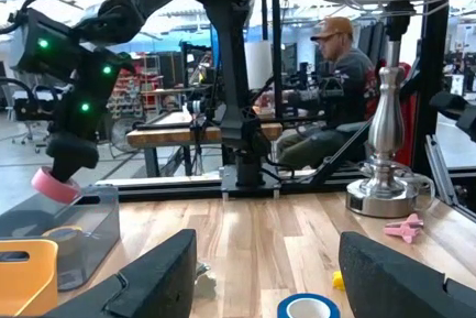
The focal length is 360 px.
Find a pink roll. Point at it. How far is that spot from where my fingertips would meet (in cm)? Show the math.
Where the fingertips would meet: at (271, 253), depth ≈ 11.0 cm
Pink roll: at (61, 192), depth ≈ 52.5 cm
Ahead = object depth - fingertip depth = 52.5 - 11.0 = 41.5 cm
Right of the fingertips ≈ -27.2 cm
Down from the fingertips ≈ -1.8 cm
Distance = √(ahead² + right² + down²) = √(41.5² + (-27.2)² + (-1.8)²) = 49.7 cm
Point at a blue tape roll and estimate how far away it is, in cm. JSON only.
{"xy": [307, 313], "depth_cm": 38.8}
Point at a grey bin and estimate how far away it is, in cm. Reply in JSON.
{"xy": [41, 215], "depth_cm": 61.2}
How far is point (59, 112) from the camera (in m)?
0.480
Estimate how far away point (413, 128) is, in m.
0.773
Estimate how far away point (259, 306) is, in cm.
43.5
